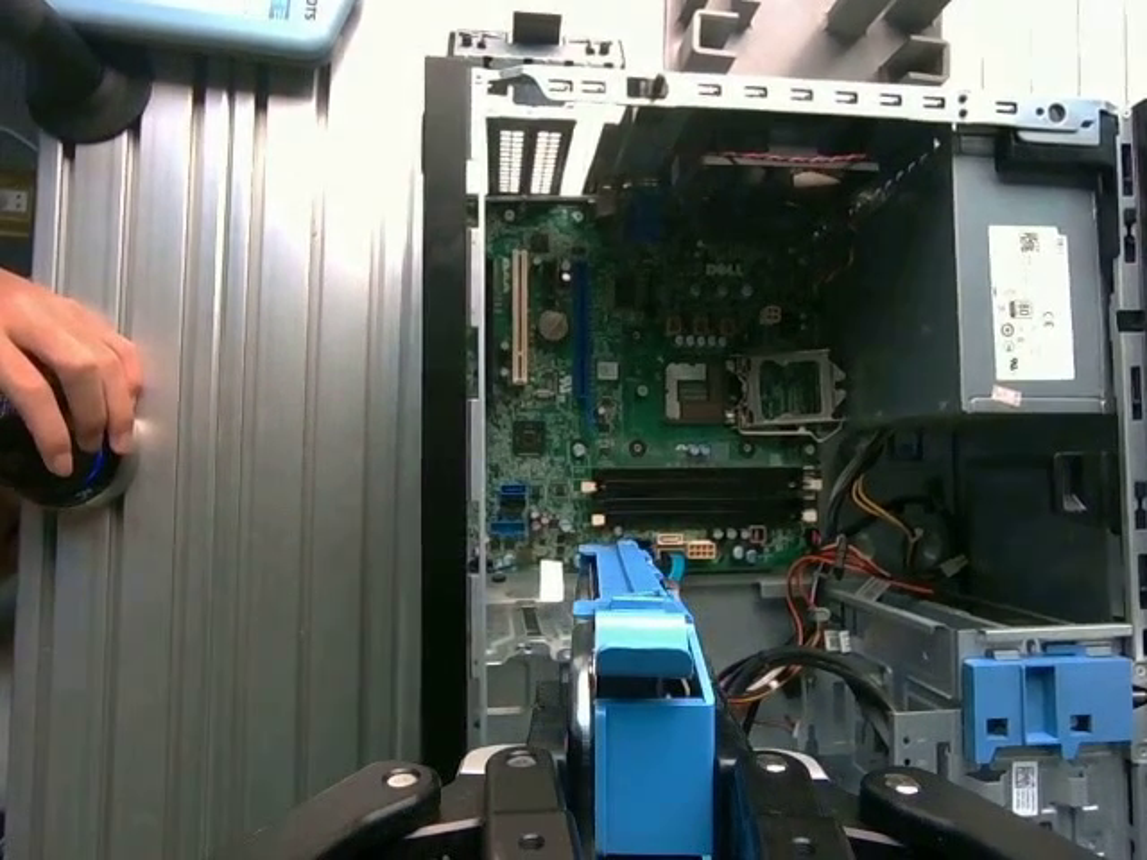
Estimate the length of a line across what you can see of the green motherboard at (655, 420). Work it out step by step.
True size ≈ 20.4 cm
Opposite edges: (655, 240), (655, 547)
Size in pixels = 547 - 240 = 307 px
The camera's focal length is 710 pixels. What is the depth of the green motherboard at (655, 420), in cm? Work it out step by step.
Depth = focal length * true size / size in pixels = 710 * 20.4 / 307 = 47.2 cm
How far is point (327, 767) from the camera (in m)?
0.454
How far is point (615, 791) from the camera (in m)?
0.120
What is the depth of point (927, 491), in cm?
50.0
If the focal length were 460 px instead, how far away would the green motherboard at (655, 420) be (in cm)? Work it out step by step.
Depth = focal length * true size / size in pixels = 460 * 20.4 / 307 = 30.6 cm
